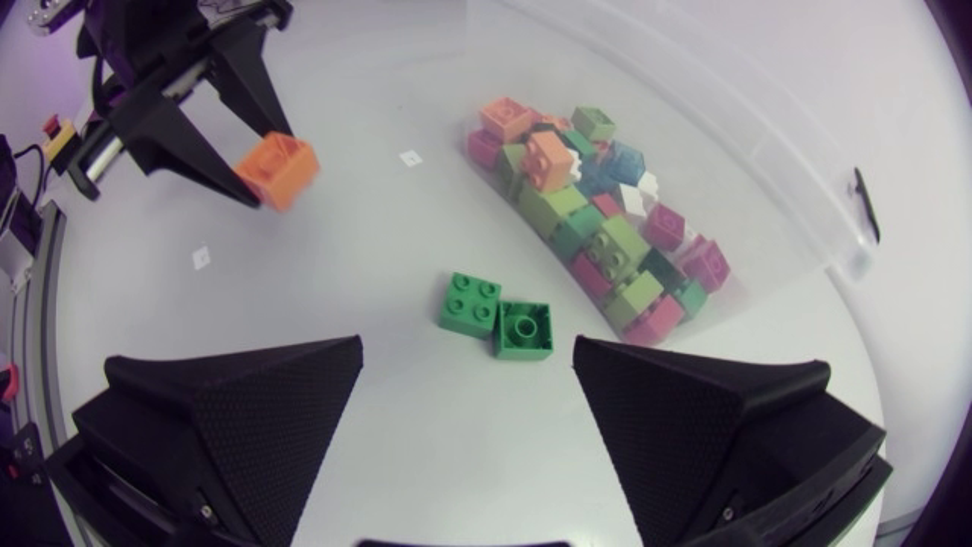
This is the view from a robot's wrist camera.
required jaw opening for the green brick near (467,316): 3cm
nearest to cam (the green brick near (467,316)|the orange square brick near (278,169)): the orange square brick
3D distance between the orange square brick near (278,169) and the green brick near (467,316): 13cm
